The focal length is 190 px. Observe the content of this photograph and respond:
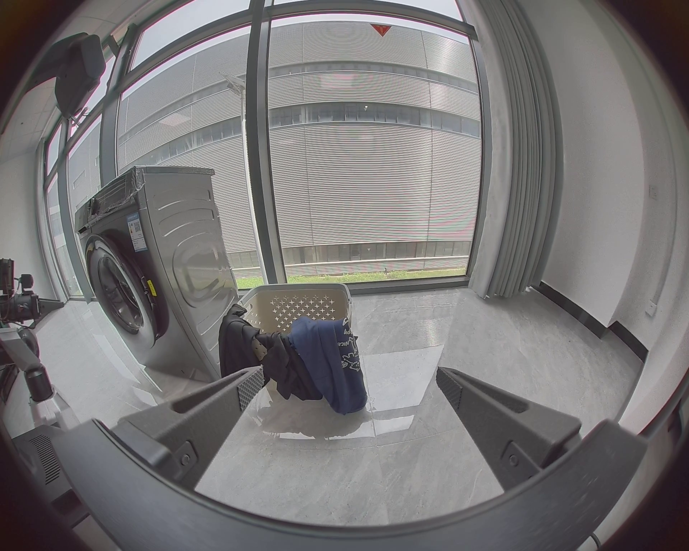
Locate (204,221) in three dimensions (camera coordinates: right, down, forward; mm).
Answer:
(-556, -215, 613)

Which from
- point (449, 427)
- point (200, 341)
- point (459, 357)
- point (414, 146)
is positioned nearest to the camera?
point (449, 427)

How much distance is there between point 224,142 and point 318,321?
121.7 cm

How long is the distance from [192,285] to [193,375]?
16.08 inches

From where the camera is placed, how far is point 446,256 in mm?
1324

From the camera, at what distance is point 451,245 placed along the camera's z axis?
128.7 centimetres

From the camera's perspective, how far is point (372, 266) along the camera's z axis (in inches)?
51.88

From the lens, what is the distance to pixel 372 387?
25.64 inches

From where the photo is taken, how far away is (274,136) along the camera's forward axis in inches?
35.90

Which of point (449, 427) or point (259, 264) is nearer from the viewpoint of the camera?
point (449, 427)

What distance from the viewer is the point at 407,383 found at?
2.137ft

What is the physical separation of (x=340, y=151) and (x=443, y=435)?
1411 millimetres

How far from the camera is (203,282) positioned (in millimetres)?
609

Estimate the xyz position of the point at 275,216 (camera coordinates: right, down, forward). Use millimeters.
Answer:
(-440, -372, 1110)

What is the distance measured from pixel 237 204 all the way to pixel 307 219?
0.471m

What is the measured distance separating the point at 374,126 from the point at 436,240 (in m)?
0.871

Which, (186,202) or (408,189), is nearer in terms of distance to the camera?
(186,202)

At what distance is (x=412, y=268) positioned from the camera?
134.5cm

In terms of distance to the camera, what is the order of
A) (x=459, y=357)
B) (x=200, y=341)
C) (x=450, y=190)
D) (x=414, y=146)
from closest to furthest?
(x=200, y=341) < (x=459, y=357) < (x=414, y=146) < (x=450, y=190)

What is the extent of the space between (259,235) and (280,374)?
2.628 ft

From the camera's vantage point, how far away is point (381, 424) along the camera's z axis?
513 mm

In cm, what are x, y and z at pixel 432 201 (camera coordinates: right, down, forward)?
(59.3, -50.2, 114.2)
